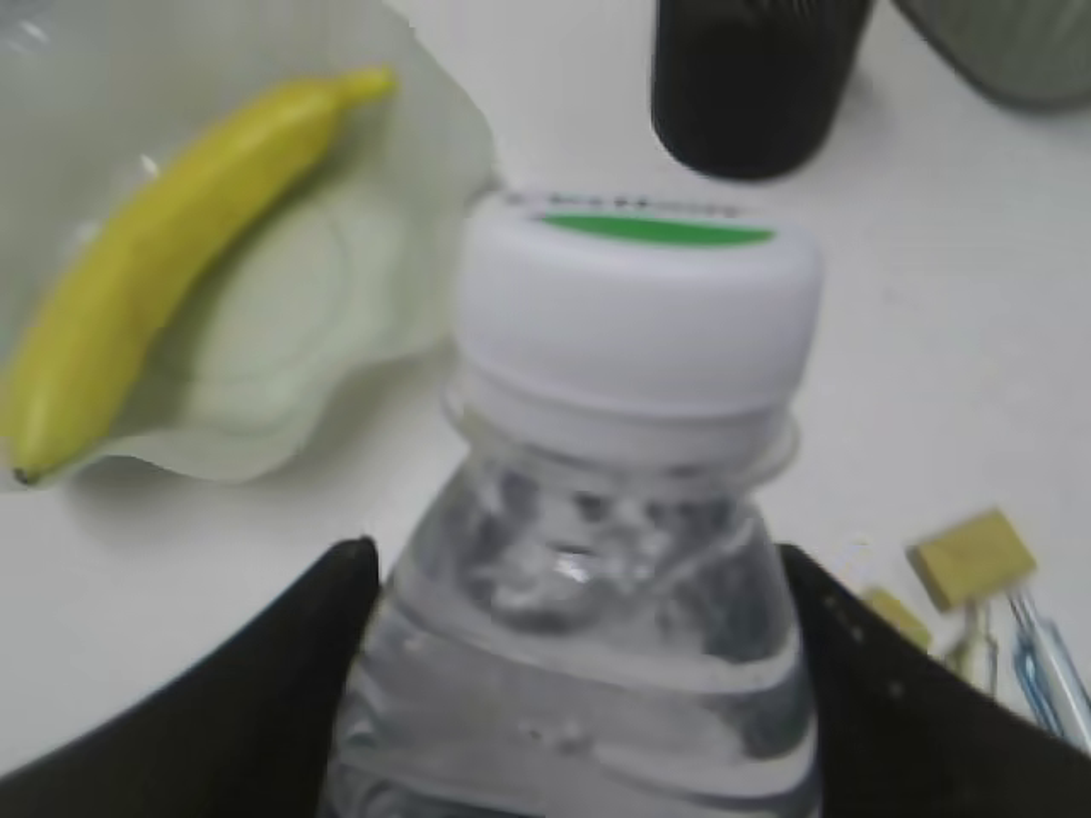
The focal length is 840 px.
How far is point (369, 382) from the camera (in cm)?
31.3
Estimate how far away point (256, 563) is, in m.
0.28
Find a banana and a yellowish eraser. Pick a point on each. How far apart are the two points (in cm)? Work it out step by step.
Banana: pixel (77, 362), depth ≈ 26.5 cm
Yellowish eraser: pixel (975, 561), depth ≈ 26.5 cm
Offset in the image plane ≈ 28.8 cm
Depth offset = 26.5 − 26.5 = 0.0 cm
Distance = √(offset in the image plane² + depth offset²) = √(28.8² + 0.0²) = 28.8 cm
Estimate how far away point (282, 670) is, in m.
0.08
